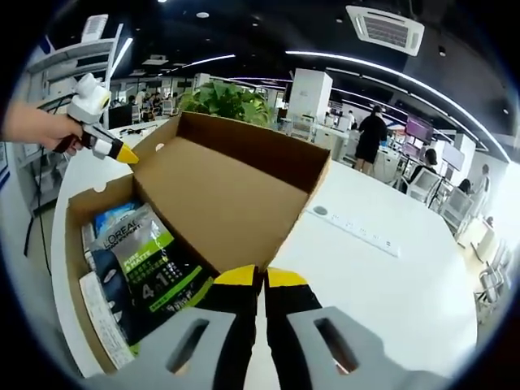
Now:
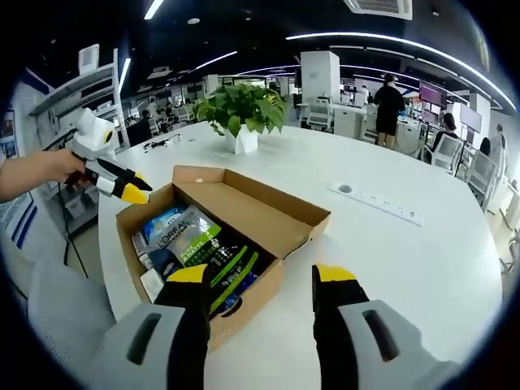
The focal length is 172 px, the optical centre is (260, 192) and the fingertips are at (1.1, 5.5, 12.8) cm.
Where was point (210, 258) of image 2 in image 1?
[156, 273]
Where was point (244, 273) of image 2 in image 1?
[195, 301]
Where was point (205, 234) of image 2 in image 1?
[155, 242]
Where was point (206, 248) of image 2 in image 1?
[153, 260]
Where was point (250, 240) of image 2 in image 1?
[204, 260]
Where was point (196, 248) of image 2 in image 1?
[141, 257]
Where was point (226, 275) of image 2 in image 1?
[172, 298]
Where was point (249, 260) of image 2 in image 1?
[202, 285]
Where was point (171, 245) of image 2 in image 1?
[116, 248]
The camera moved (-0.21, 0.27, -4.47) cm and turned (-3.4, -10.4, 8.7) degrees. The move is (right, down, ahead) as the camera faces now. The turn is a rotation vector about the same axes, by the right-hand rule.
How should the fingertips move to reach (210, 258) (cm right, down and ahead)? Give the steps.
Same point in image 1: (156, 273)
Lens distortion: too large to triangulate
Depth by eye ≈ 20.2 cm
Right of the camera ≈ -6.4 cm
Down from the camera ≈ 8.5 cm
Offset = (right, down, depth) - fingertips = (-6.4, 8.5, 20.2) - (1.1, 5.5, 12.8) = (-7.5, 3.0, 7.4) cm
Would the fingertips close on that exact spot? no
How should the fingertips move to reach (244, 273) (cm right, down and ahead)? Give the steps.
Same point in image 1: (195, 301)
Lens distortion: too large to triangulate
Depth by eye ≈ 18.2 cm
Right of the camera ≈ -1.8 cm
Down from the camera ≈ 9.4 cm
Offset = (right, down, depth) - fingertips = (-1.8, 9.4, 18.2) - (1.1, 5.5, 12.8) = (-2.9, 3.9, 5.4) cm
Would the fingertips close on that exact spot? no
